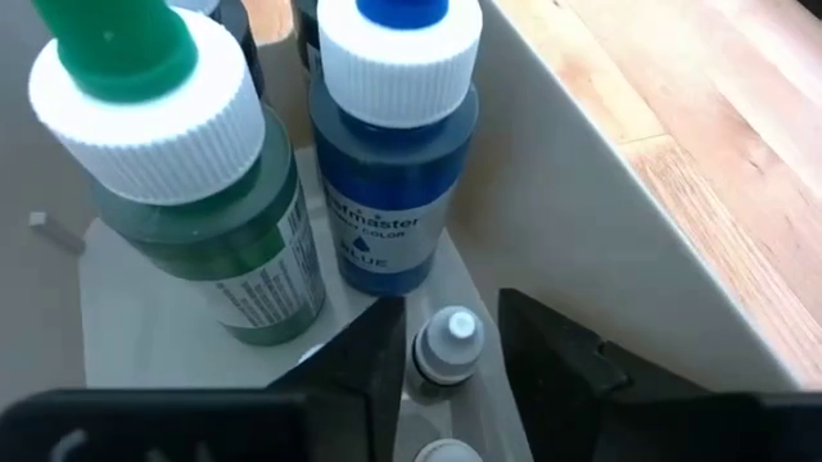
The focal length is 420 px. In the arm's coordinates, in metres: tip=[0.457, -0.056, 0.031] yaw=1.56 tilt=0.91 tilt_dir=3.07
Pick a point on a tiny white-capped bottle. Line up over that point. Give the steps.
Tiny white-capped bottle: at (451, 336)
Going straight down, the gripper lands at: (453, 303)
Offset right in the image ≈ -0.002 m
Offset up in the image ≈ -0.010 m
Image right, in the arm's axes = (cos(yaw), sin(yaw)) = (cos(1.56), sin(1.56)) = (0.011, 1.000)
Image up, in the arm's axes = (-sin(yaw), cos(yaw)) = (-1.000, 0.011)
Move = offset right · image right + offset up · image up = -0.002 · (0.011, 1.000) + (-0.010) · (-1.000, 0.011) = (0.010, -0.002) m
New position = tip + move = (0.457, -0.056) + (0.010, -0.002) = (0.467, -0.058) m
Distance to move = √(0.010² + (-0.002)²) = 0.010 m
Lined up already (within 0.02 m)? 0.010 < 0.02, so yes
